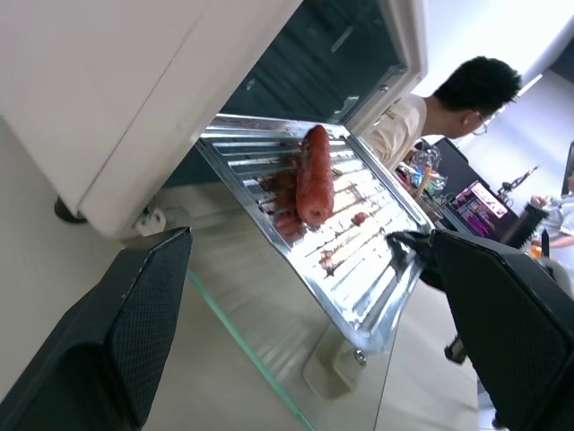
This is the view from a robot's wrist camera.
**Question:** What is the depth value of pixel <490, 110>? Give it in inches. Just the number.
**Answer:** 42.1

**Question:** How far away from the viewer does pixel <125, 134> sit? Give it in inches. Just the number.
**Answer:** 5.9

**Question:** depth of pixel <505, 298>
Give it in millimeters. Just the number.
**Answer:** 70

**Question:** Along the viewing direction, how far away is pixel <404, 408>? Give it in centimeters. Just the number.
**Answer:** 28.5

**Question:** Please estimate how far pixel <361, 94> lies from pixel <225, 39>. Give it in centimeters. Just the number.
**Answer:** 30.1

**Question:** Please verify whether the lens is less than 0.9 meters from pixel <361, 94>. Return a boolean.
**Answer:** True

